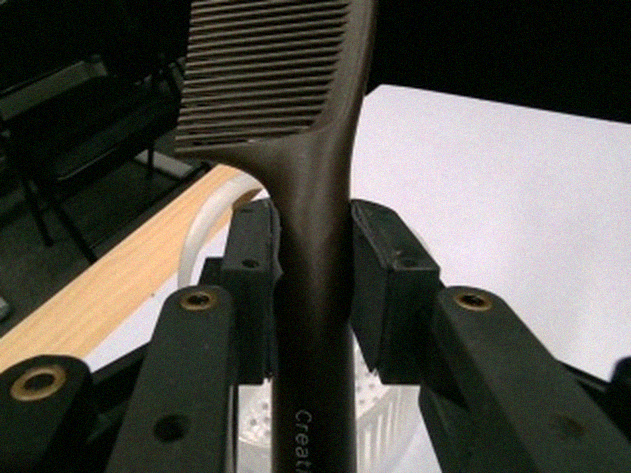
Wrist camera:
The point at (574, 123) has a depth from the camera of 18.1 inches.
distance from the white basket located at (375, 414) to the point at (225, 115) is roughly 5.3 inches
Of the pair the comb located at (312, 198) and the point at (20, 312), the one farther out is the point at (20, 312).
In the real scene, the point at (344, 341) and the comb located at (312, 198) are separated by 1.3 inches, point to point.
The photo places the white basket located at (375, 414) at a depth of 6.9 inches.
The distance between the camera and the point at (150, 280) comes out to 14.5 inches.
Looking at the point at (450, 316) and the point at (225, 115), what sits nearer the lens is the point at (450, 316).
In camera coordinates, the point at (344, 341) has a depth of 3.8 inches.
